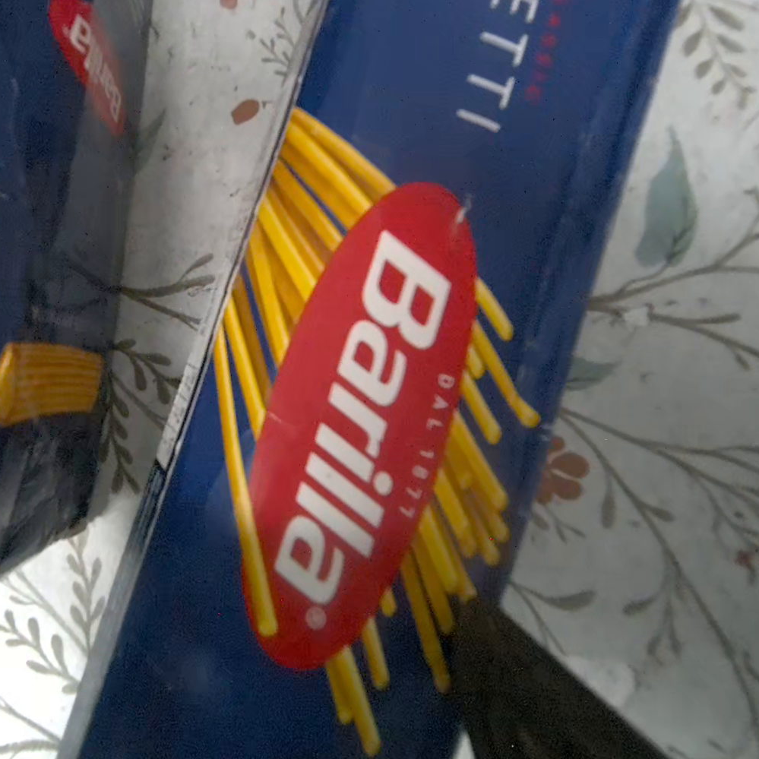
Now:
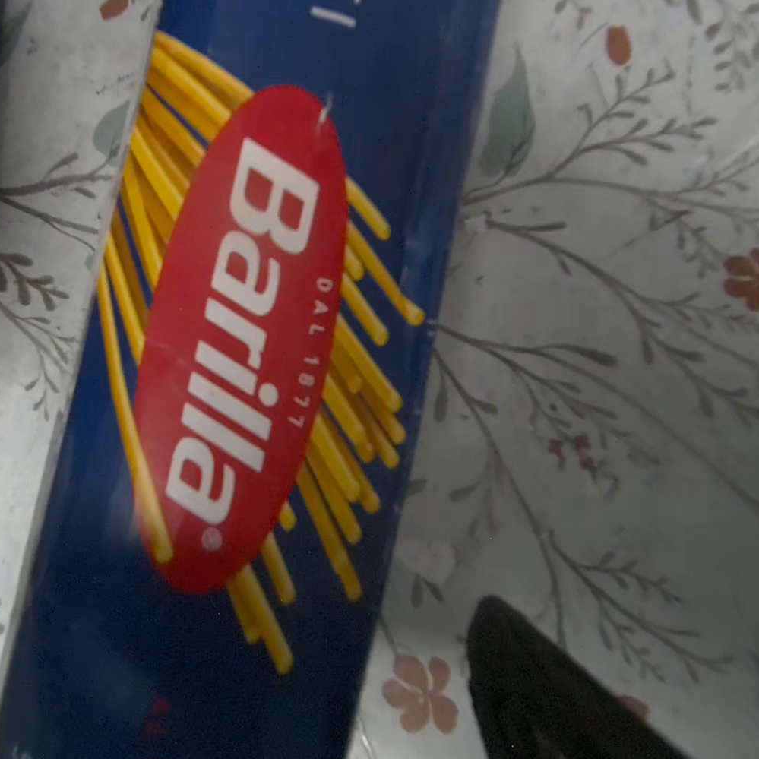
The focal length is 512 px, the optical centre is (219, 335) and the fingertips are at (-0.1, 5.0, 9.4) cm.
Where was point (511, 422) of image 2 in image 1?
[691, 530]
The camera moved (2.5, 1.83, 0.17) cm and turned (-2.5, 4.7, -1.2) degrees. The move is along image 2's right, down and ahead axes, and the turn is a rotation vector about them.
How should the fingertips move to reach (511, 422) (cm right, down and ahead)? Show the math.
In image 1: (691, 530)
Lens distortion: small
Corrected for the turn = (691, 530) rotated by (2.5, -4.7, 1.2) degrees = (609, 501)
Disparity in x = 609 - 511 = 98 px
Pixels from centre = 609 - 219 = 390 px
Depth = (focal length * move right - pixels from centre * move ahead) / disparity = (512 * 2.5 - 390 * 0.17) / 98 = (1280 - 66.3) / 98 = 1213.7 / 98 = 12.4 cm
Right of the camera = (x - centre x) * depth / focal length = (511 - 219) * 12.4 / 512 = 7.1 cm
Down from the camera = (y - centre y) * depth / focal length = (422 - 335) * 12.4 / 512 = 2.1 cm
From the fingertips = (right, down, depth) - fingertips = (7.1, 2.1, 12.4) - (-0.1, 5.0, 9.4) = (7.2, -2.9, 3.0) cm
If I closed now, would that point be between the fingertips? no
